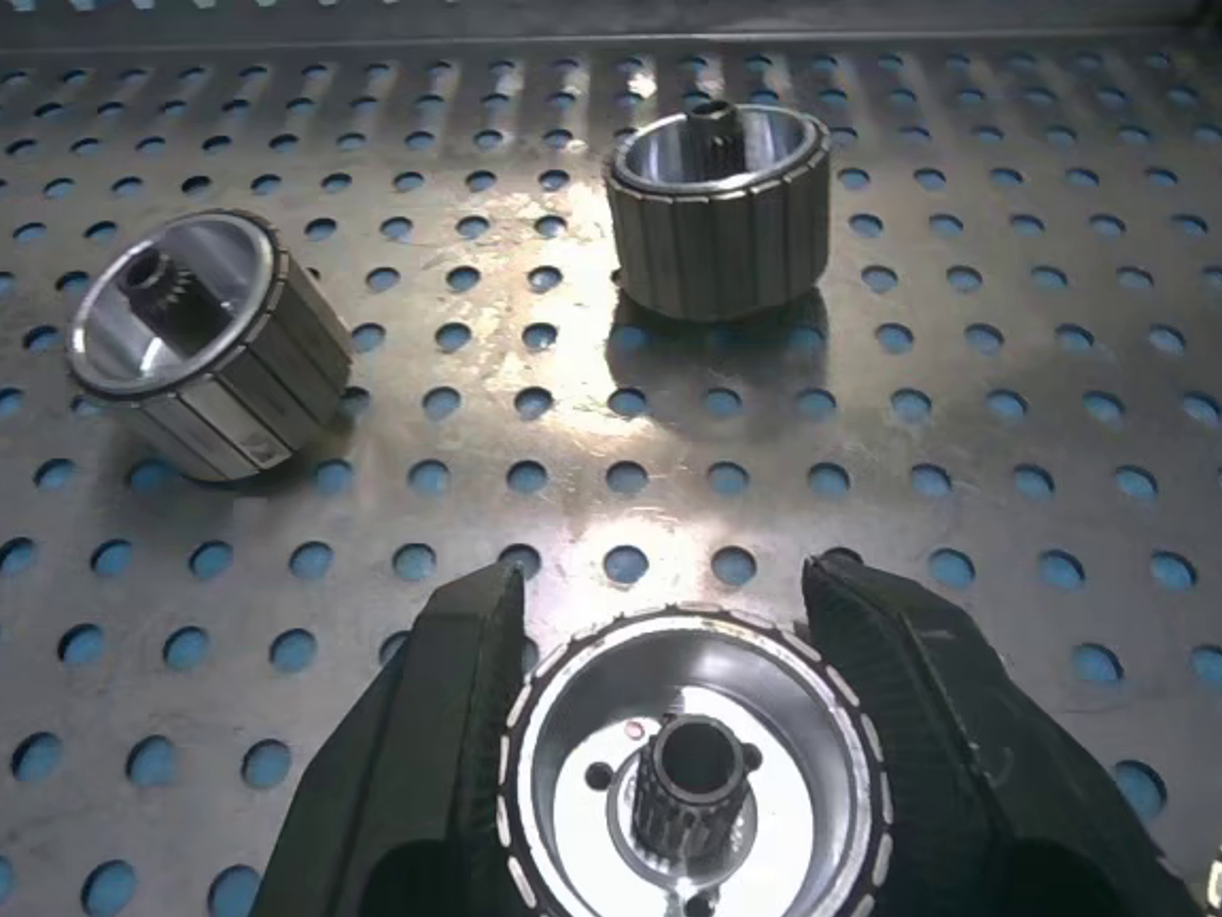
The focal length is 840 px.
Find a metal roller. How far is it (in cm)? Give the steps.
Pixel: (202, 334)
Opposite edges: (130, 249), (292, 451)
Span in the image = √((292 − 130)² + (451 − 249)²) = 259 px
Physical span ≈ 3.8 cm
Depth = focal length × physical span ÷ span in the image = 840 × 3.8 ÷ 259 = 12.3 cm
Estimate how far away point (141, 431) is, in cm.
12.2
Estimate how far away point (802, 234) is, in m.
0.135
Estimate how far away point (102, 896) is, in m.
0.102
